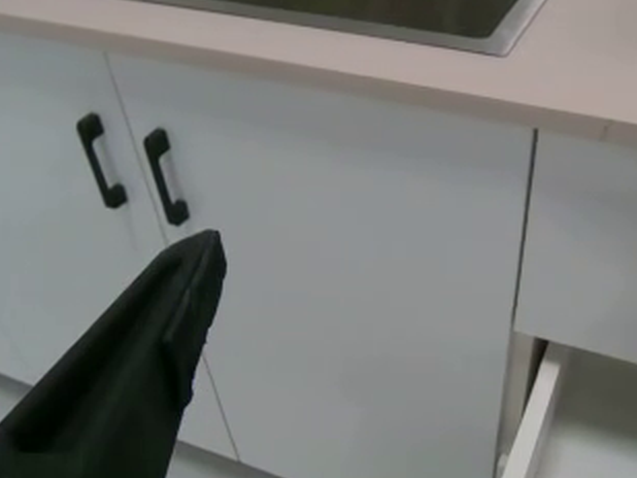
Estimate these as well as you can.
Q1. Checking: how far is pixel x=341, y=417 from my camera right now?
A1. around 791 millimeters

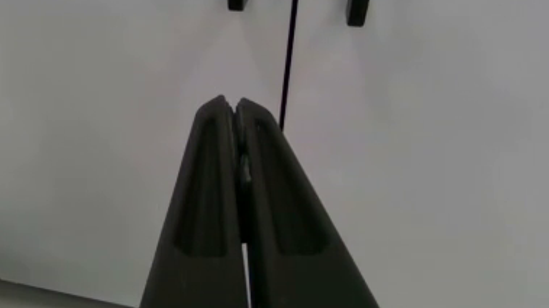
Q2. Checking: how far is pixel x=9, y=265 from my camera right now?
A2. around 664 millimeters

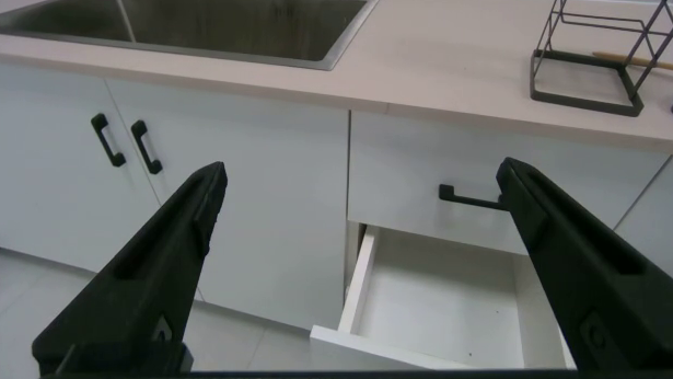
Q3. Checking: how far is pixel x=101, y=209 from my camera right now?
A3. around 766 millimeters

